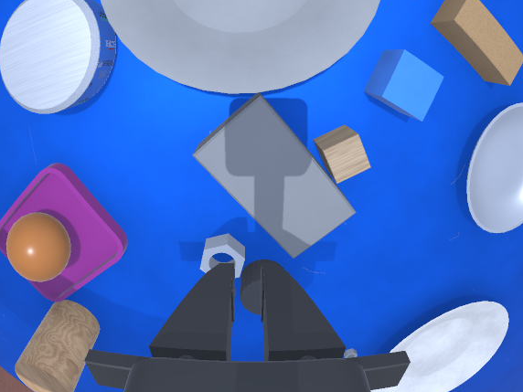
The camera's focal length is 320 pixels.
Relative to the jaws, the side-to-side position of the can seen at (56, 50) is 0.120 m left.
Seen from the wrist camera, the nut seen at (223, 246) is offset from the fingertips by 0.019 m left.
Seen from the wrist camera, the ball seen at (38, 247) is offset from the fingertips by 0.154 m left.
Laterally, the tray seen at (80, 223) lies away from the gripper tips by 0.142 m left.
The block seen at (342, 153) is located 0.104 m from the end effector's fingertips.
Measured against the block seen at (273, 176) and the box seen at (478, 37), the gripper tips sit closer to the block.
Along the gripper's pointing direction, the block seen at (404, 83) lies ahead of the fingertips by 0.078 m.
